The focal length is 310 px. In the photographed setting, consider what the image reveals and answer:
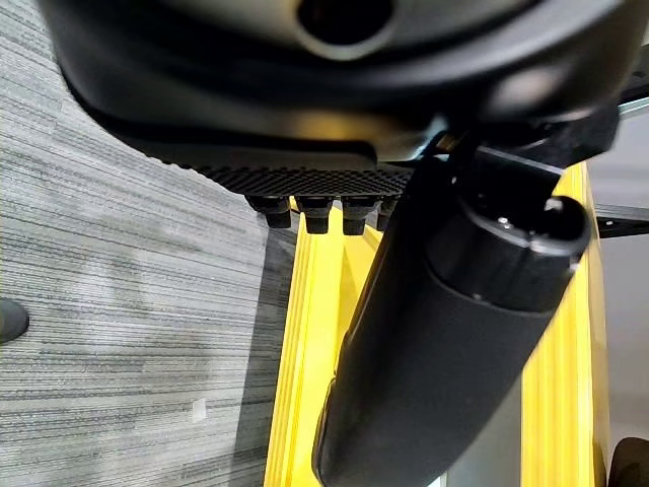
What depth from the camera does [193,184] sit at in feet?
2.119

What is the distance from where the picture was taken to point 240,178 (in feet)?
0.279

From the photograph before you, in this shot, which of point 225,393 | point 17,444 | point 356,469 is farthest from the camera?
point 225,393

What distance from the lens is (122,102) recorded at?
2.01 inches

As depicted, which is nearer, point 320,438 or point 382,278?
point 382,278

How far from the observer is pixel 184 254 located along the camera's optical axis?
0.614 metres

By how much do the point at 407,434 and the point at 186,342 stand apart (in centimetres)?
61.3

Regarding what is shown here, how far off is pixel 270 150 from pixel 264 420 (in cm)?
75.2

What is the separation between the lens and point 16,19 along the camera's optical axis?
479 mm

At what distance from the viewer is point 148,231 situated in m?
0.577

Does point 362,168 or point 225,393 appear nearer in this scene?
point 362,168

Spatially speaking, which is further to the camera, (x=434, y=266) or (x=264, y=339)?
(x=264, y=339)

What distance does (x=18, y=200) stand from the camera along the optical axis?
0.461 metres

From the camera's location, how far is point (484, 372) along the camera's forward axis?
0.221 feet

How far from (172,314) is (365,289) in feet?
1.983

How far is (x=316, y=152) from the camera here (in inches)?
2.40

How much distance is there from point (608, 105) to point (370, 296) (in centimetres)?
5.6

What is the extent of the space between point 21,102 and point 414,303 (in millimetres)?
699

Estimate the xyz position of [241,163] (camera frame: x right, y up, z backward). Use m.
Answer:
(-0.021, 0.021, -0.069)

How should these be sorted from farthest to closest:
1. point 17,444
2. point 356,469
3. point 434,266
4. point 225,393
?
point 225,393, point 17,444, point 356,469, point 434,266

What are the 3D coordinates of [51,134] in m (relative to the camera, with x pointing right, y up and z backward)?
(-0.462, 0.201, -0.497)

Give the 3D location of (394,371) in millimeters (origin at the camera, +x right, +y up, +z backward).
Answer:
(13, -26, -71)

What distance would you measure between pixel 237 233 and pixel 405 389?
0.680 meters
